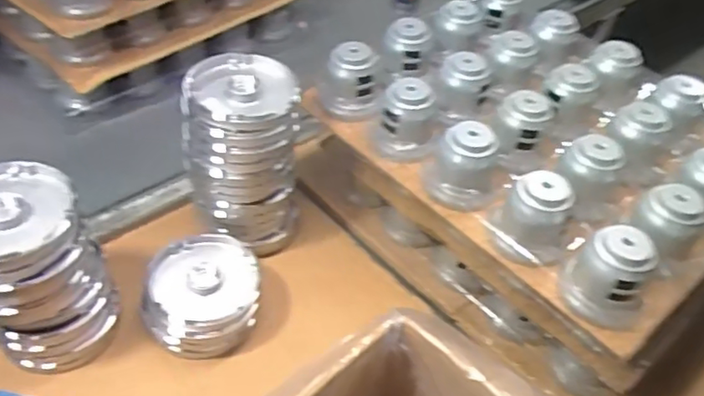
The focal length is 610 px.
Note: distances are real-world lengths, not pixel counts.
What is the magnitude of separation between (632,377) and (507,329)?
17.0 cm

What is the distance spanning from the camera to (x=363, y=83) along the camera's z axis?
82.2 centimetres

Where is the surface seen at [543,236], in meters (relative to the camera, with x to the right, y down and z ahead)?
(0.214, 0.043, 0.684)

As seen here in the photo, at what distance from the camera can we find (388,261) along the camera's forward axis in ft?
2.98

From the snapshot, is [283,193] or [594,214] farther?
[283,193]

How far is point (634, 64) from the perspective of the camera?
0.89 metres

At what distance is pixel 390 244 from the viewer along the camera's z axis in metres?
0.91

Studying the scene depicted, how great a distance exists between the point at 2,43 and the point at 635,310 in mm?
1072

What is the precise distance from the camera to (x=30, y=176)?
0.68 m

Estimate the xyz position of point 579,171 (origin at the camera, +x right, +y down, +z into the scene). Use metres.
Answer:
(0.269, -0.031, 0.724)

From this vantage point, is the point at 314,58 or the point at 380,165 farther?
the point at 314,58

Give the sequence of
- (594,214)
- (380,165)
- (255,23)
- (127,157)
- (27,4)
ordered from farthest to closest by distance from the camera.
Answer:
(255,23) → (127,157) → (27,4) → (380,165) → (594,214)

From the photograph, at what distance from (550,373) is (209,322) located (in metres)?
0.43

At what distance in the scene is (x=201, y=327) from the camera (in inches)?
28.60

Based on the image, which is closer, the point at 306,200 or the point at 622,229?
the point at 622,229

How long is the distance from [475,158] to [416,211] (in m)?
0.15

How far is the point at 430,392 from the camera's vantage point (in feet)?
1.96

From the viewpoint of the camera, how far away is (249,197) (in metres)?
0.79

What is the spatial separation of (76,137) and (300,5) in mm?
514

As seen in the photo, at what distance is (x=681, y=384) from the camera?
0.79 m

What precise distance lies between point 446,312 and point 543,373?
0.492 feet

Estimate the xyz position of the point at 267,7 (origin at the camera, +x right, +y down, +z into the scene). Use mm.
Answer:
(-164, -374, 1201)

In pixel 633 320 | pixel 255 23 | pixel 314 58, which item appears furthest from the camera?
pixel 314 58
